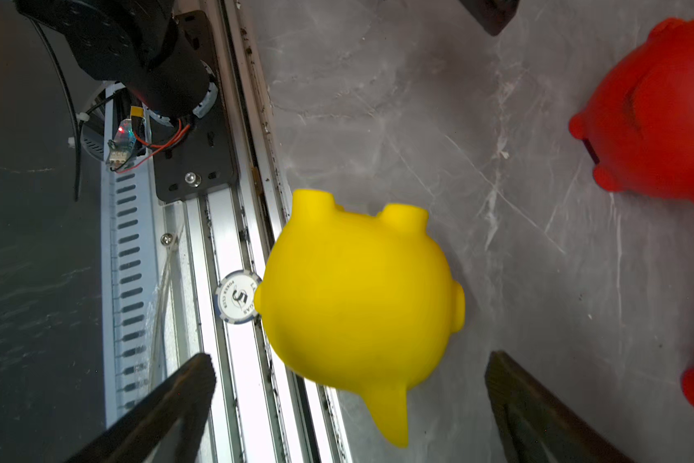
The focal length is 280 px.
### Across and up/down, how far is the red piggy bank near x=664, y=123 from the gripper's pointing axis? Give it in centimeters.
Right: 20 cm / up: 5 cm

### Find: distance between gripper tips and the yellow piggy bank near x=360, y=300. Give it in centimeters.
Around 3 cm

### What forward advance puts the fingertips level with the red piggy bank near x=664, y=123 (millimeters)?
Around 121 mm

